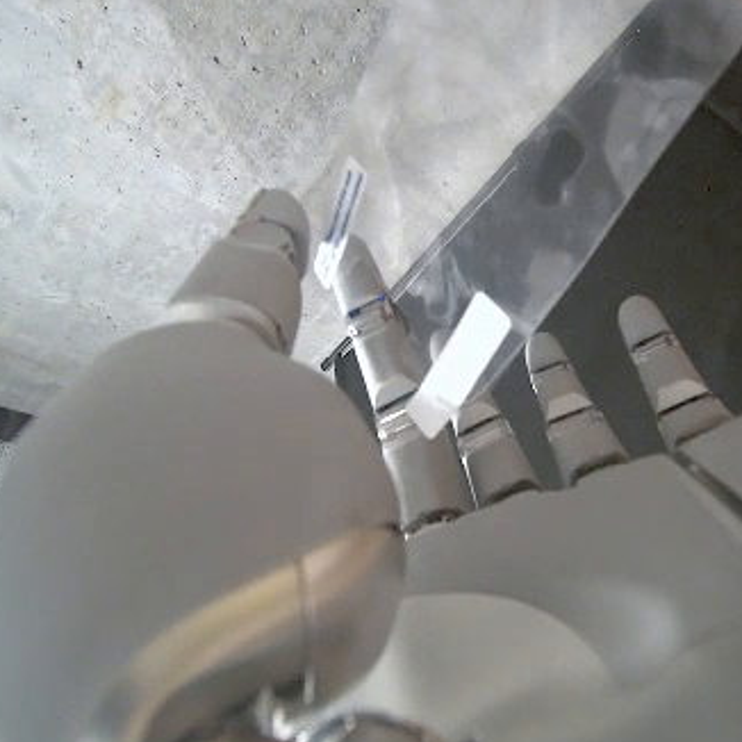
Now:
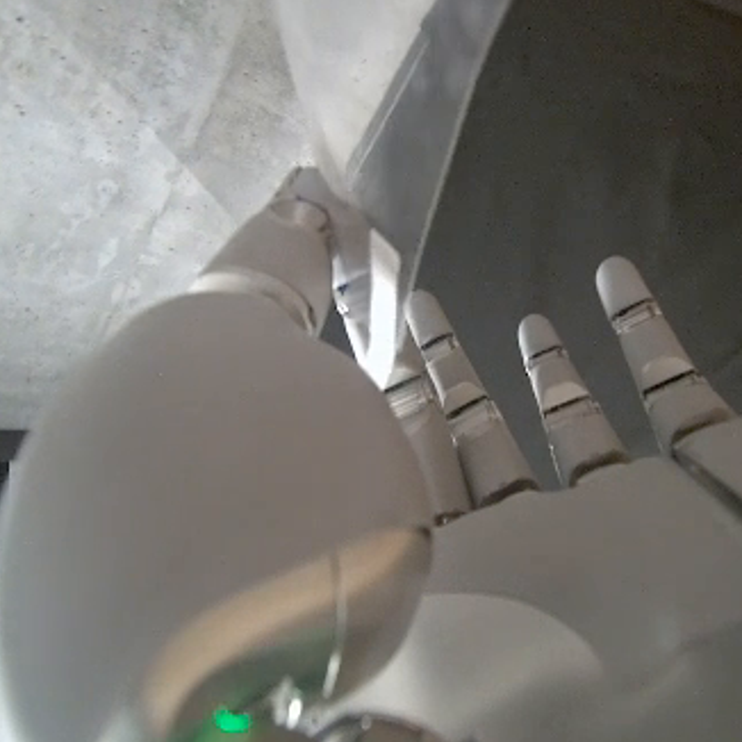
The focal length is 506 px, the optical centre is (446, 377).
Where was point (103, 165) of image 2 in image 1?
[211, 210]
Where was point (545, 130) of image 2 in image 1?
[612, 263]
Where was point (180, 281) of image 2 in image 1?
hidden
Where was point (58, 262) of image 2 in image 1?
[148, 284]
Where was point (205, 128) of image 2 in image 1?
[306, 198]
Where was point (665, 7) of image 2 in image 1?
out of view
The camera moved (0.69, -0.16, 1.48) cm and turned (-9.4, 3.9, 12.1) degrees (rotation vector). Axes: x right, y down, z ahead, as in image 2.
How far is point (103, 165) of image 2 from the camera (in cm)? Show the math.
Match in image 1: (211, 210)
Lens distortion: small, but non-square pixels can throw off triangulation
Depth ≈ 83.4 cm
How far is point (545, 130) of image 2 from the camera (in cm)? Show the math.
Match in image 1: (612, 263)
Lens distortion: small, but non-square pixels can throw off triangulation
Depth ≈ 62.4 cm
